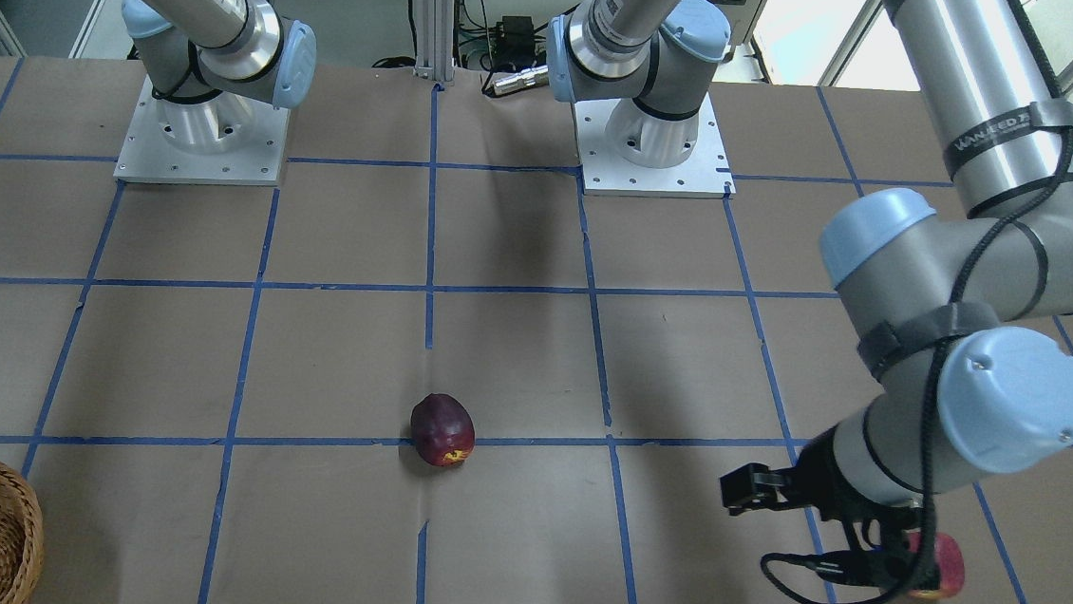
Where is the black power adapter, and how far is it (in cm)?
(514, 41), 223.2 cm
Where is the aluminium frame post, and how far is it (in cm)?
(434, 14), 108.6 cm
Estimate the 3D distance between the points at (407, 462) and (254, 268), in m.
0.384
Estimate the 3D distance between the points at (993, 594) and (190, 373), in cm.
104.2
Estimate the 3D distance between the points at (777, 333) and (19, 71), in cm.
133.2
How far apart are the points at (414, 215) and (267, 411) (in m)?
0.380
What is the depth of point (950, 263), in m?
0.424
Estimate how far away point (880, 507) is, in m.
0.482
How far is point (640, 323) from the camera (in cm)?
95.4
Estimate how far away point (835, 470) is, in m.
0.497
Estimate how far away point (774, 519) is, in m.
0.825
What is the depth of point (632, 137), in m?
1.075
